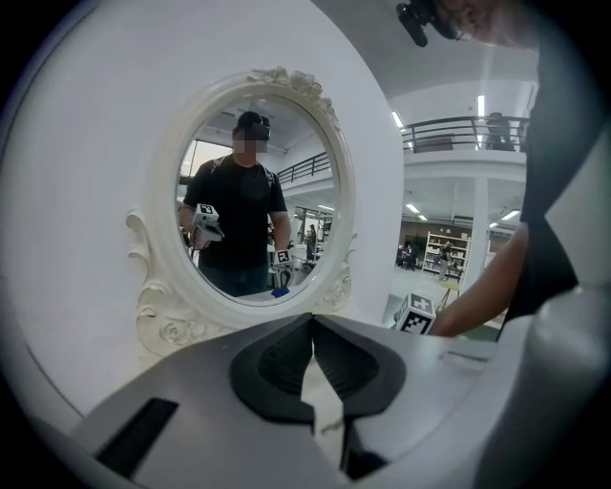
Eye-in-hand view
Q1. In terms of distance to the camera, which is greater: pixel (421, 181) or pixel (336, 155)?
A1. Pixel (421, 181).

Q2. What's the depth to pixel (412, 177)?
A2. 240.4 centimetres.

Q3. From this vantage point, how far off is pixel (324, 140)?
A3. 41.6 centimetres.

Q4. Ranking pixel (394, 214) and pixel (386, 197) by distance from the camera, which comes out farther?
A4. Pixel (394, 214).

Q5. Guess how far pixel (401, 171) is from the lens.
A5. 93.9 centimetres.

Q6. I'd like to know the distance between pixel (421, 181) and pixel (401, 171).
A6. 251.8 centimetres.

